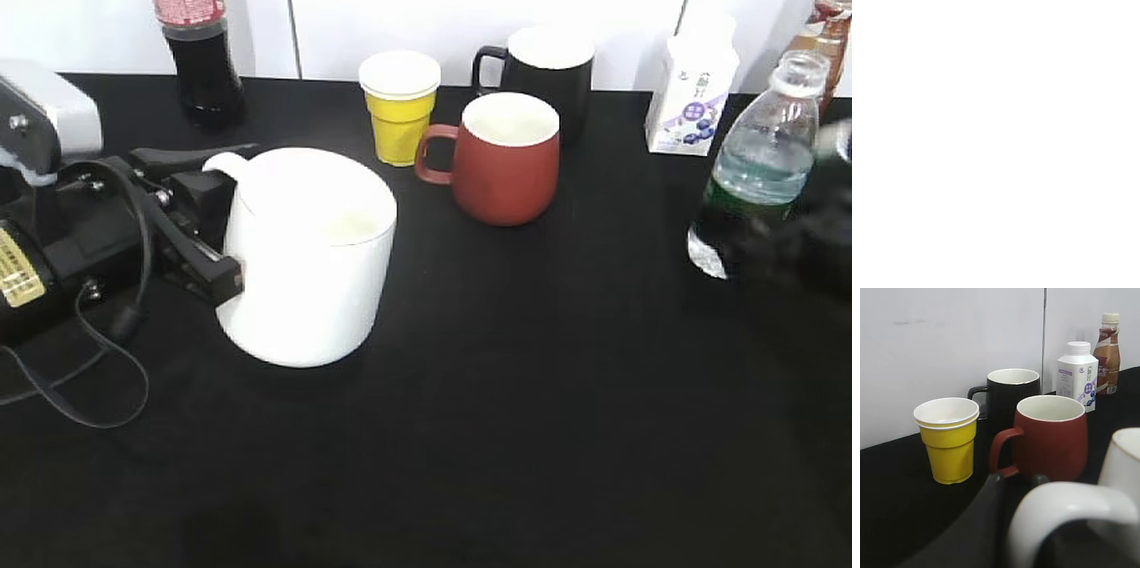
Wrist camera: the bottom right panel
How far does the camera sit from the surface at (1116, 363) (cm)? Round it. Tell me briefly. Close to 57 centimetres.
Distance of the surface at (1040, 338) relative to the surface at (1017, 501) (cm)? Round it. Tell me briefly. 36 centimetres or so.
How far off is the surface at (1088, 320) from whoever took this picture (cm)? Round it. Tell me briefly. Depth: 63 centimetres.
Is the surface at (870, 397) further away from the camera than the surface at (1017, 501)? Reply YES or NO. YES
